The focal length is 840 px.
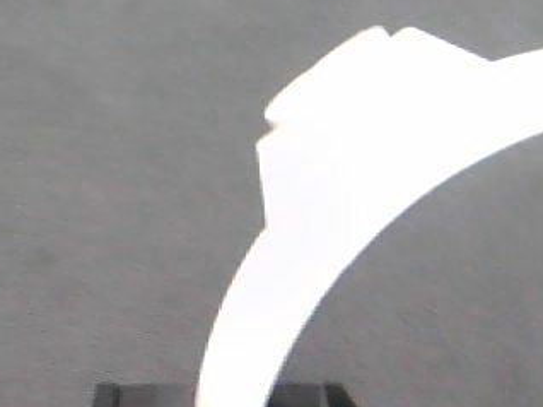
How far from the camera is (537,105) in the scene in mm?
104

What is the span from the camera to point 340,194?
10.4cm

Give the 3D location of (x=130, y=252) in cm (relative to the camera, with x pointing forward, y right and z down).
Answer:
(41.0, -6.9, 2.4)

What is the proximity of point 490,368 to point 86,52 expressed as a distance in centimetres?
30.8

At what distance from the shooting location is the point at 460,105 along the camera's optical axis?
10.7 centimetres

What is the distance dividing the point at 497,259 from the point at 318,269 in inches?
13.26

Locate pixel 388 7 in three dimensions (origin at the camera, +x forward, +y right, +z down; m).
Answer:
(0.577, 0.078, -0.131)

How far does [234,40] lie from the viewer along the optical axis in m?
0.542

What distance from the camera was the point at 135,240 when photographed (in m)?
0.417

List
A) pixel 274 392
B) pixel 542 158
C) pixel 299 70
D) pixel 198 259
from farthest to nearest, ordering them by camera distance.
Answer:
pixel 299 70 → pixel 542 158 → pixel 198 259 → pixel 274 392

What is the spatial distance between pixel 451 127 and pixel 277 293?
0.096 ft

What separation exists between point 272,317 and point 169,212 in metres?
0.334

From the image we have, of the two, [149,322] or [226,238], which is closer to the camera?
[149,322]

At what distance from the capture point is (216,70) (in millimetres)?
519

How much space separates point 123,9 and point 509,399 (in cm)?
35.1

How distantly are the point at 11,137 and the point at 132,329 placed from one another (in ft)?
0.501

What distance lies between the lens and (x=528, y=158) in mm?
476

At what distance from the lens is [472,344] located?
38.4 cm

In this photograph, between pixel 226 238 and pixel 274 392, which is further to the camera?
pixel 226 238

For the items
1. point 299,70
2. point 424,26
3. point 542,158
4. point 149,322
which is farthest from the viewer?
point 424,26

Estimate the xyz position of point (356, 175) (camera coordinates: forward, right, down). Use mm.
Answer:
(105, 10, -3)

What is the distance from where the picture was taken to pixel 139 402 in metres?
0.106

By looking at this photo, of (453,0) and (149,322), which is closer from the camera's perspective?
(149,322)
